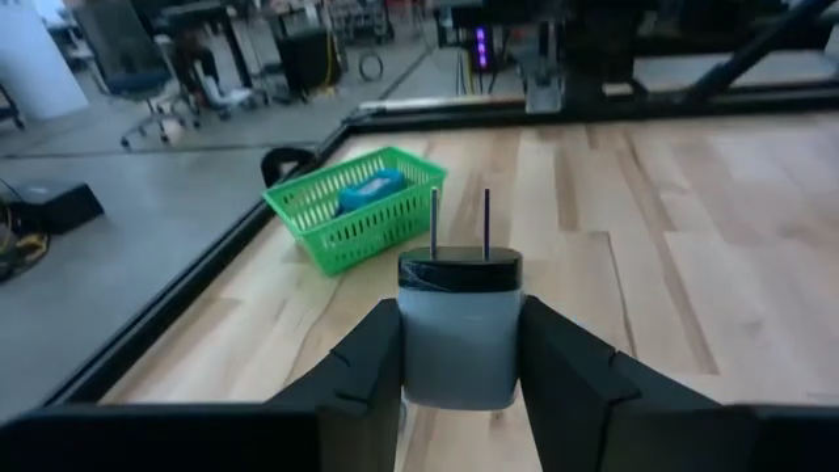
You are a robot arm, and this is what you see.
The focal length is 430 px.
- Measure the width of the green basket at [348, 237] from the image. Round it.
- roughly 6 inches
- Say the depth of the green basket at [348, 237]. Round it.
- Somewhere near 15 inches.
